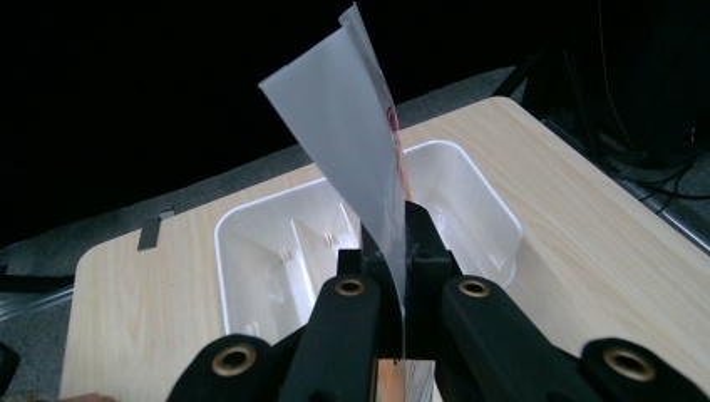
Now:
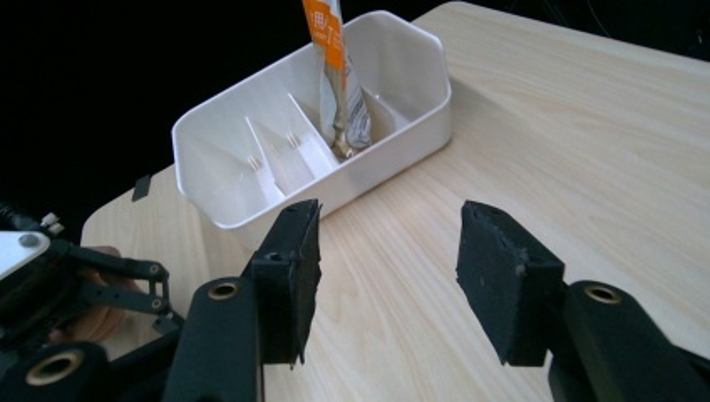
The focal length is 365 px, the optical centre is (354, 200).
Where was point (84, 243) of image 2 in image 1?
[78, 292]
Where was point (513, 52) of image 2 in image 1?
[563, 196]
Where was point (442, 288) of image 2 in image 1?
out of view
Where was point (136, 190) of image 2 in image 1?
[143, 234]
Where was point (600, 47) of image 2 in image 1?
[648, 224]
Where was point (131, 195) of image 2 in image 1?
[137, 239]
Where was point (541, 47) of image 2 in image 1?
[591, 200]
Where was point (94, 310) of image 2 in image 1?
out of view
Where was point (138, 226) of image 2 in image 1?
[144, 289]
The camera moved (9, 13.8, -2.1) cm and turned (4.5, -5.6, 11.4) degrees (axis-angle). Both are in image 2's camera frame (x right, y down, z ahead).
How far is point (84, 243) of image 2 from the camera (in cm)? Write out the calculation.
Match in image 1: (78, 292)
Lens distortion: small
With the camera's turn undone = (78, 292) rotated by (-4.5, 5.6, -11.4) degrees = (148, 364)
Shift in y = 364 − 243 = 121 px
Pixels from centre = 364 − 200 = 164 px
Depth = (focal length × move down − pixels from centre × move ahead) / shift = (365 × 13.8 − 164 × (-2.1)) / 121 = (5037 − (-344.4)) / 121 = 5381.4 / 121 = 44.5 cm
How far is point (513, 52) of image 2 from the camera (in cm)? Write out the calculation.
Match in image 1: (563, 196)
Lens distortion: small
With the camera's turn undone = (563, 196) rotated by (-4.5, 5.6, -11.4) degrees = (610, 178)
Shift in y = 178 − 52 = 126 px
Pixels from centre = 178 − 200 = -22 px
Depth = (focal length × move down − pixels from centre × move ahead) / shift = (365 × 13.8 − (-22) × (-2.1)) / 126 = (5037 − 46.2) / 126 = 4990.8 / 126 = 39.6 cm
